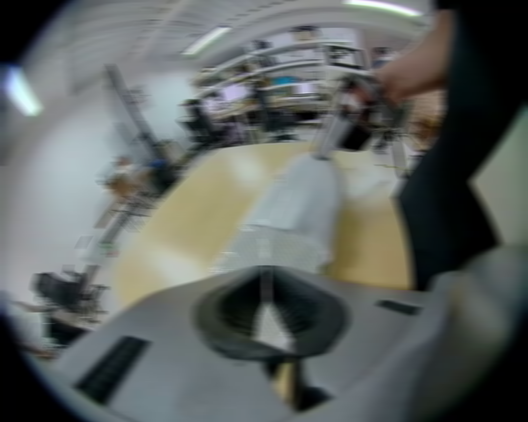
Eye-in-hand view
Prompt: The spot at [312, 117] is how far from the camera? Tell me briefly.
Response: Around 249 cm.

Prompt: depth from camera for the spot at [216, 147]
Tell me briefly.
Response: I'd say 275 cm.

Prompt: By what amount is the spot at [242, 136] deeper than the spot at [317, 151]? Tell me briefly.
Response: Depth difference is 232 cm.

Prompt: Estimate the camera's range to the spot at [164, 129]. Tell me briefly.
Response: That's 210 cm.

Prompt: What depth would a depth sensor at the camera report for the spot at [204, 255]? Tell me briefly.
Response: Roughly 19 cm from the viewpoint.

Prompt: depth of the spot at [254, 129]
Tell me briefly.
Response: The camera is 245 cm from the spot at [254, 129].

